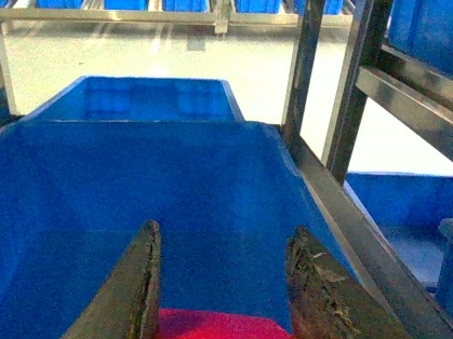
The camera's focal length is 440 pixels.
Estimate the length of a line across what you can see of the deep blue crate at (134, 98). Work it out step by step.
Actual size ≈ 33.7 cm
Opposite edges: (54, 98), (235, 100)
Apparent size = √((235 − 54)² + (100 − 98)²) = 181 px
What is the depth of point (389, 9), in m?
0.83
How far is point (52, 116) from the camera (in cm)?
73.6
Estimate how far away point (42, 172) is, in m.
0.56
